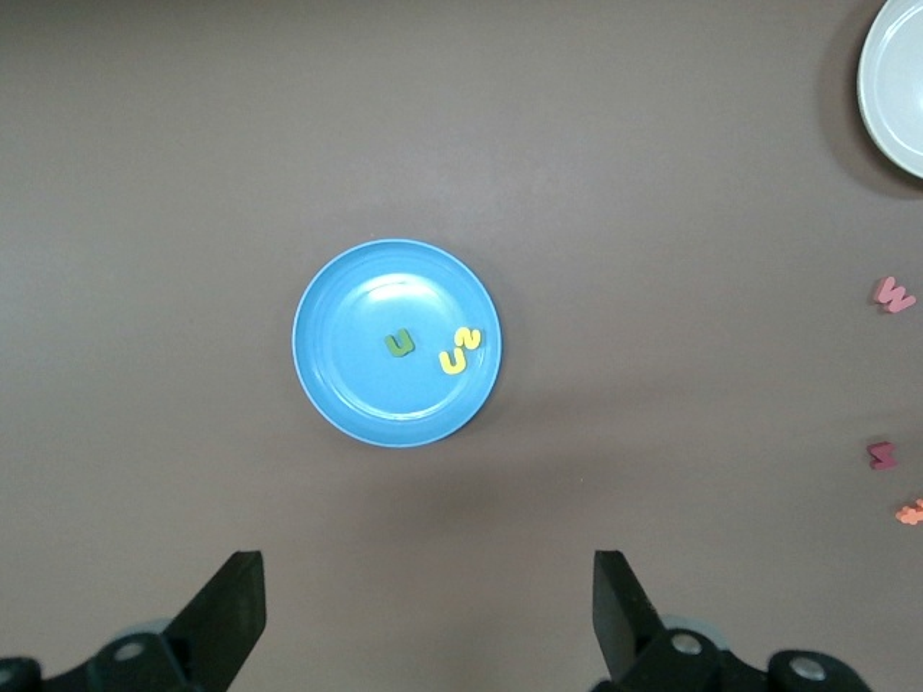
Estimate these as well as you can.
How far to the side of the end effector does the blue plate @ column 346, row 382 lie?
Options: left: 0.107m | right: 0.107m

left: 0.107m

Report the distance the blue plate lies ahead of the fingertips along the gripper's heading.
Options: 0.386m | 0.111m | 0.207m

0.386m

